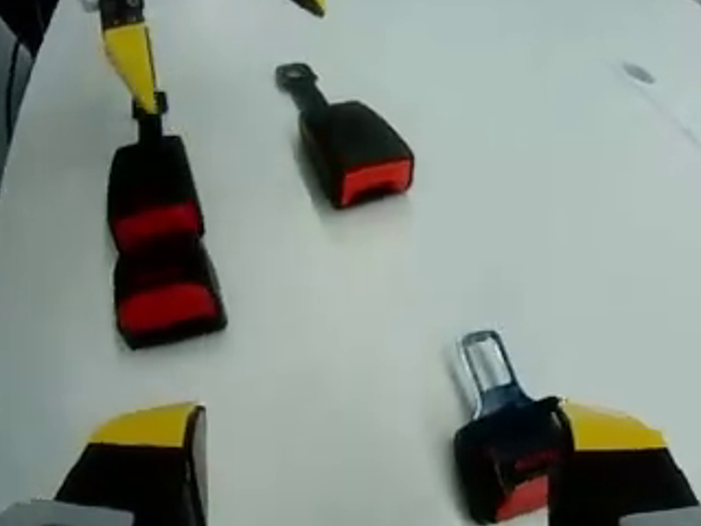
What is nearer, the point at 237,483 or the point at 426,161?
the point at 237,483

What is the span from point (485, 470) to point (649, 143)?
373 mm

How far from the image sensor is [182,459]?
0.272 feet

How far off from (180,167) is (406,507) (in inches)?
8.09

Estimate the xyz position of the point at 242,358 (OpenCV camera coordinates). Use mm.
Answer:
(-52, 46, 216)

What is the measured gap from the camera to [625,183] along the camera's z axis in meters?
0.33

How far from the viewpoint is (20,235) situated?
9.49 inches

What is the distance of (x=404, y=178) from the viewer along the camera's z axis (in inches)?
10.89

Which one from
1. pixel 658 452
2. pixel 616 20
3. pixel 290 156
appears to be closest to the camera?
pixel 658 452

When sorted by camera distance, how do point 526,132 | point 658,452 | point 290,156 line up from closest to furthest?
point 658,452 → point 290,156 → point 526,132

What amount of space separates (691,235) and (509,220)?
172 mm

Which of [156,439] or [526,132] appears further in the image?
[526,132]

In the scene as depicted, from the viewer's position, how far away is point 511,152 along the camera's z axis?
0.33m

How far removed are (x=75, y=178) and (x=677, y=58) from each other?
0.76m

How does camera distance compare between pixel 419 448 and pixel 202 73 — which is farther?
pixel 202 73

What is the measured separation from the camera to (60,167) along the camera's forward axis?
280 mm

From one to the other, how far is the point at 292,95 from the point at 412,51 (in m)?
0.15

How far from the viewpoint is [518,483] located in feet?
0.53

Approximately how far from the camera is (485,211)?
11.46 inches

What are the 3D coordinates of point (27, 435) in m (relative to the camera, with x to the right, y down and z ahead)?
(-0.154, 0.086, 0.173)

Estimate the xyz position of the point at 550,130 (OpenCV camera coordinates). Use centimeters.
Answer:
(17.2, -11.1, 36.1)

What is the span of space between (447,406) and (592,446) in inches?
5.05

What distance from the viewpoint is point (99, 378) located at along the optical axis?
198 millimetres
